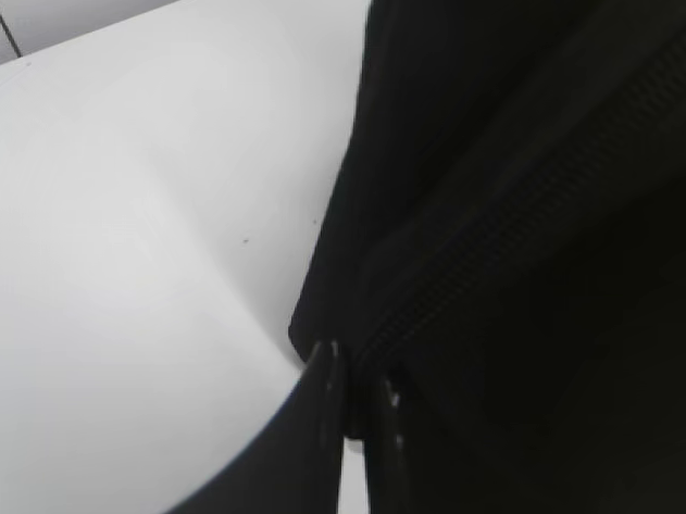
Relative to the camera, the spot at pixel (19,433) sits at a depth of 6.7 in.
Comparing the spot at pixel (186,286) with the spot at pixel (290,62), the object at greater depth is the spot at pixel (290,62).
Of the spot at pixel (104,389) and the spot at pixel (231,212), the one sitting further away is the spot at pixel (231,212).
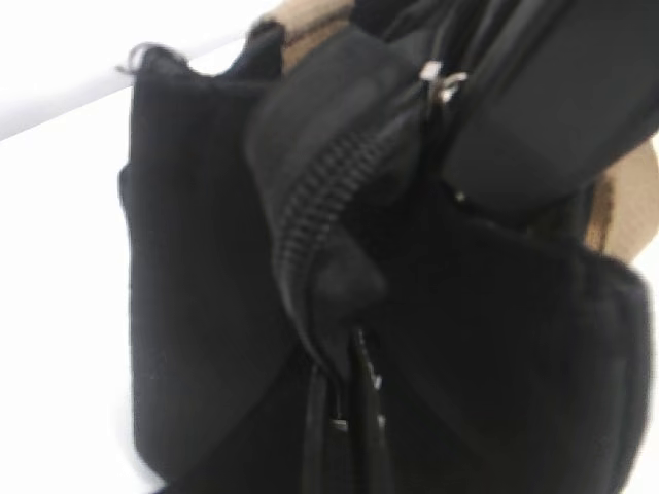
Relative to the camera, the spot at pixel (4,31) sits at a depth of 13.0 in.
